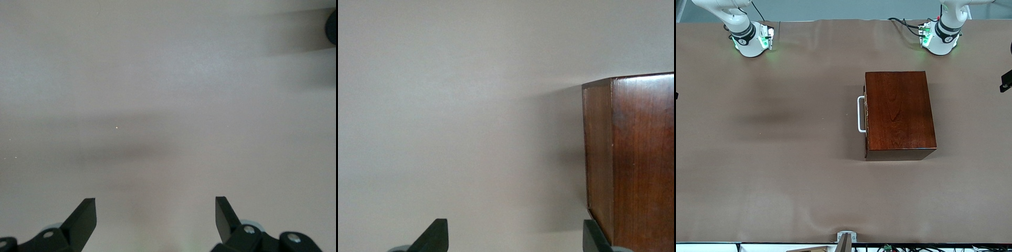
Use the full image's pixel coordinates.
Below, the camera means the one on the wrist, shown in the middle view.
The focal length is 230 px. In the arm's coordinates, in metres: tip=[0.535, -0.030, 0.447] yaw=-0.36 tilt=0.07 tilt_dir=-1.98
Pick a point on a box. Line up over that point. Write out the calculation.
Box: at (658, 166)
Spot straight below the gripper: (526, 140)
Offset right in the image ~ 0.238 m
Offset up in the image ~ -0.022 m
Image right, in the arm's axes = (cos(yaw), sin(yaw)) = (cos(-0.36), sin(-0.36)) = (0.936, -0.352)
Image up, in the arm's axes = (-sin(yaw), cos(yaw)) = (0.352, 0.936)
Move = offset right * image right + offset up * image up = 0.238 * (0.936, -0.352) + (-0.022) * (0.352, 0.936) = (0.215, -0.104) m
New position = tip + move = (0.535, -0.030) + (0.215, -0.104) = (0.750, -0.134) m
Distance to move = sqrt(0.215**2 + (-0.104)**2) = 0.239 m
Already lined up (within 0.02 m)? 0.239 >= 0.02, so no
